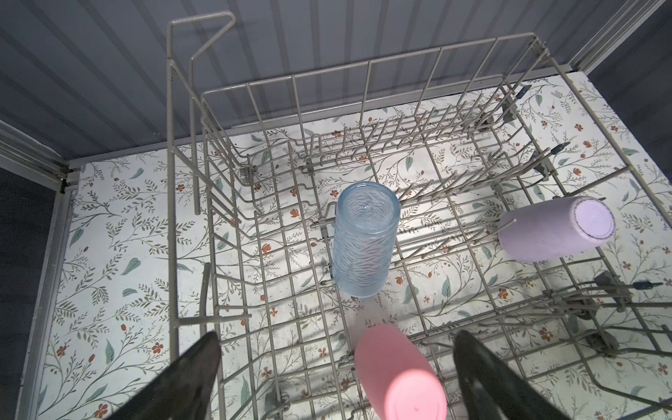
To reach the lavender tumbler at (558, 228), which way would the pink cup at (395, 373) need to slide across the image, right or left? Right
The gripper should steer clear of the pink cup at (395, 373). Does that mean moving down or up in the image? Up
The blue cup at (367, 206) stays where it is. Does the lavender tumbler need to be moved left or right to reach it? Left
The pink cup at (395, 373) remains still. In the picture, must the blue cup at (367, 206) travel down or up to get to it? Down
